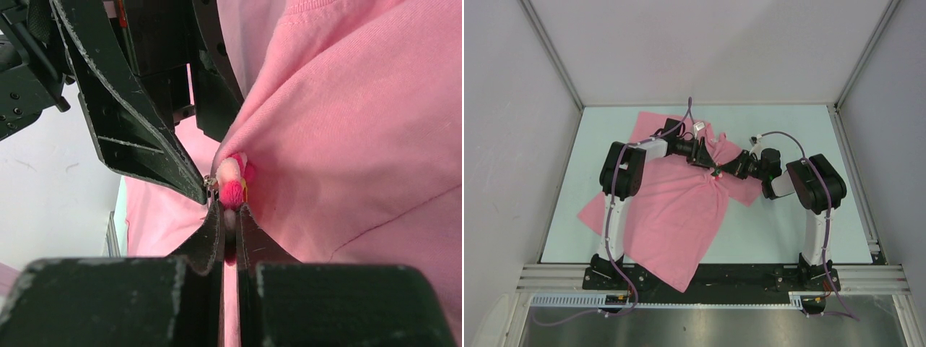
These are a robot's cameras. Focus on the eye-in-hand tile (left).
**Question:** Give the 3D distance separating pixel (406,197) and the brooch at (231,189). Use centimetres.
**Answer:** Around 7.6 cm

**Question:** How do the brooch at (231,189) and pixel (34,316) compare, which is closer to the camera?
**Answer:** Pixel (34,316)

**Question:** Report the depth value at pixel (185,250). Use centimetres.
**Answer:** Around 8.5 cm

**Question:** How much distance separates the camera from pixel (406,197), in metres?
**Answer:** Around 0.118 m

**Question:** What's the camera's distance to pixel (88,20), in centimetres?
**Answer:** Around 12.8 cm

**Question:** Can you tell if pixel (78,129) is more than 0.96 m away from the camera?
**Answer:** No

